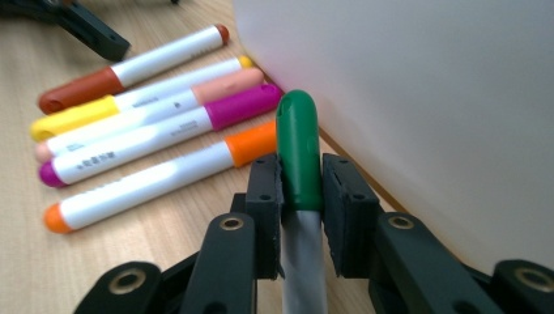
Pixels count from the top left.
Input: Need depth of point (340,208) from the camera.
Output: Roughly 77 millimeters from the viewpoint.
Input: Need depth of point (477,216) from the camera.
Output: Roughly 96 millimeters from the viewpoint.
Input: Need depth of point (367,209) from the camera.
Output: Roughly 73 millimeters from the viewpoint.
Input: Need depth of point (89,147) from the camera.
Output: Roughly 149 millimeters from the viewpoint.
Input: Need depth of point (243,216) from the camera.
Output: Roughly 72 millimeters from the viewpoint.
Input: Need depth of point (86,257) from the camera.
Output: Roughly 128 millimeters from the viewpoint.
